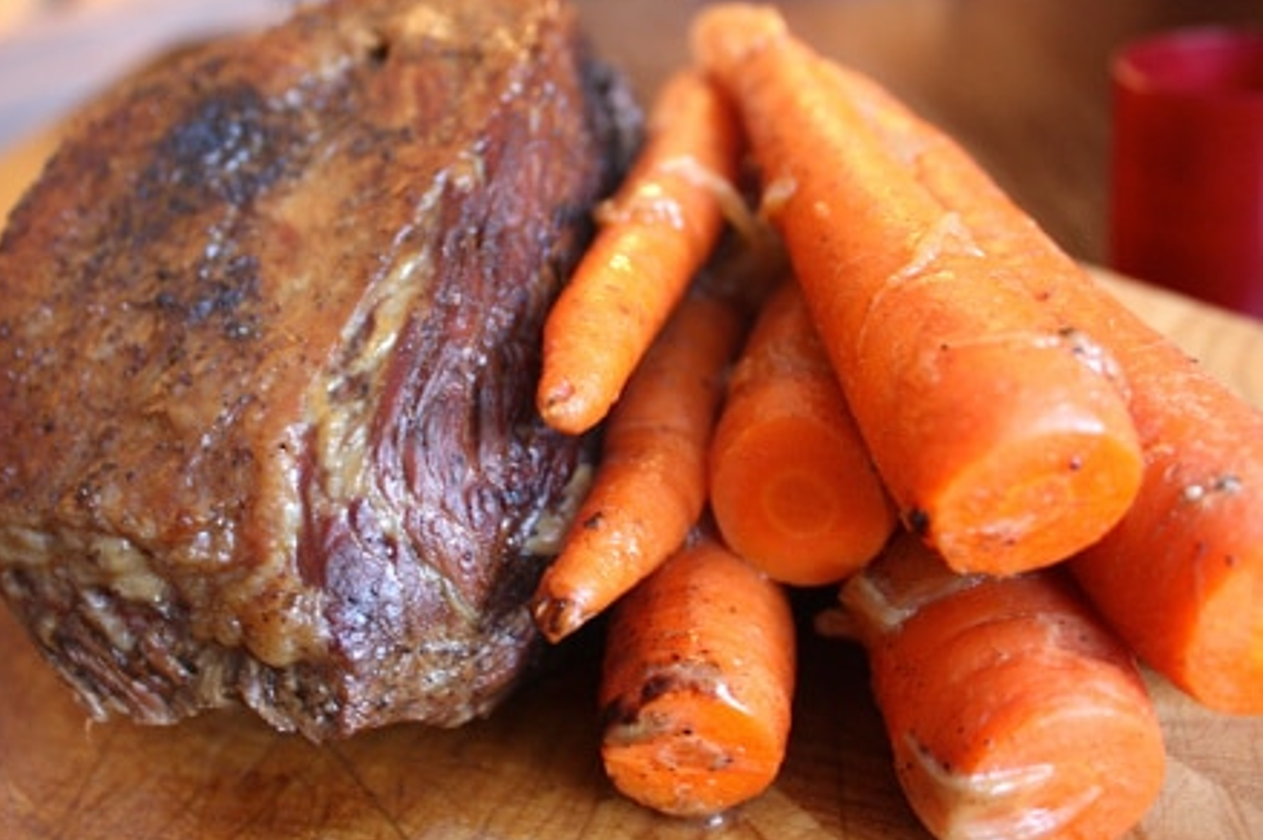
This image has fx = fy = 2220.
**How wide should I open the fingers to get around the carrot @ (924, 326), in centimetres? Answer in a sentence.**
The estimated width of the carrot @ (924, 326) is 3.1 cm.

**What's the depth of the carrot @ (924, 326) in this frame, in centimetres? Answer in a sentence.**
The carrot @ (924, 326) has a depth from the camera of 36.3 cm.

